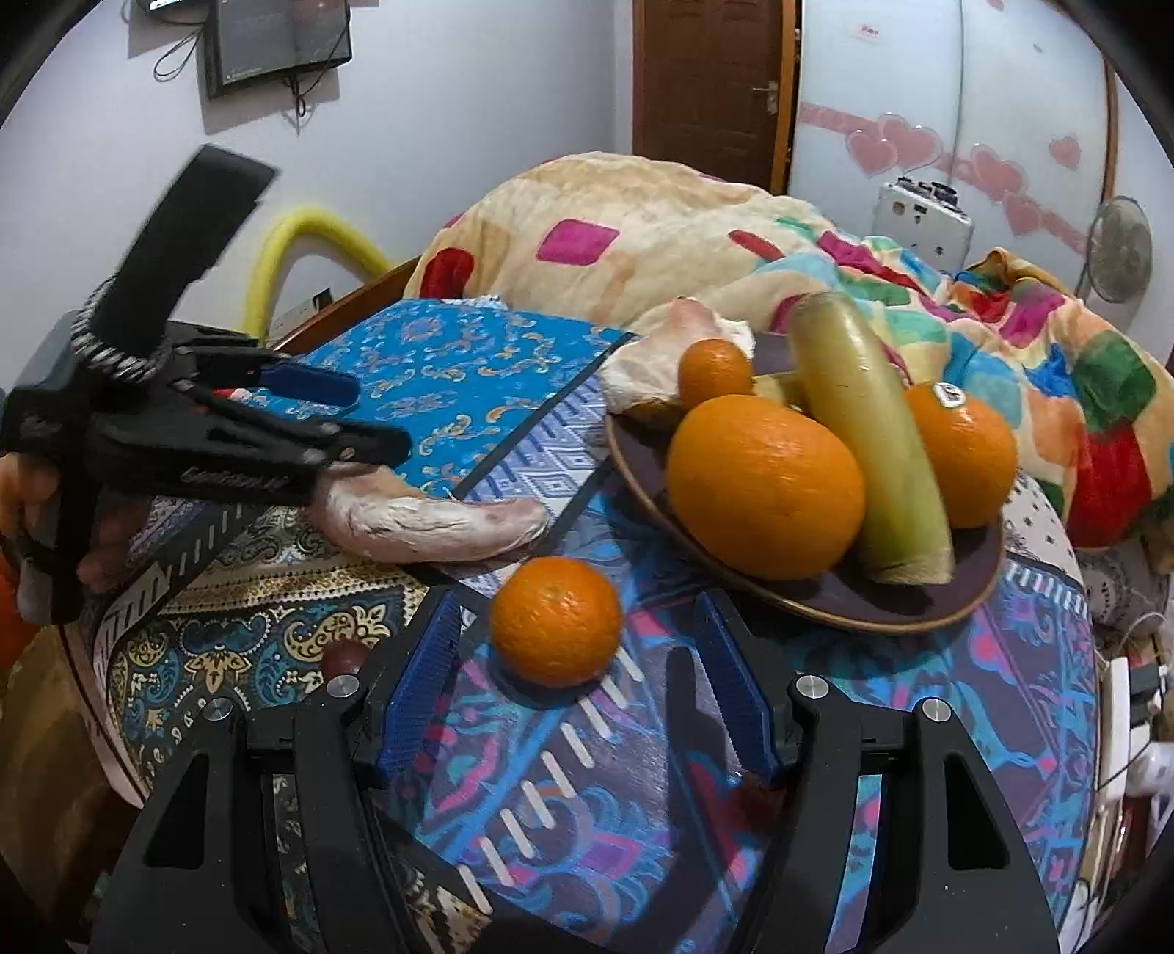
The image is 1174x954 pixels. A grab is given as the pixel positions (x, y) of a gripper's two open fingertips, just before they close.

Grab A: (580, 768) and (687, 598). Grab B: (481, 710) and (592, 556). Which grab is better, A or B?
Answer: B

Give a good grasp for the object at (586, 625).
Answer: [[456, 643], [655, 626]]

